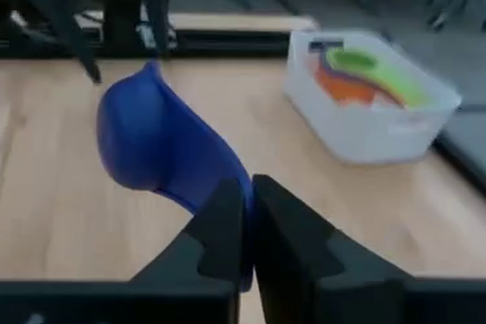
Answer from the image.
(1) I'm wondering whether the white basket is less wide than 17 in.
A. Yes
B. No
Solution: A
(2) Tell me the distance from the viewpoint to the white basket.
A. 69.1 in
B. 34.6 in
C. 17.4 in
Solution: C
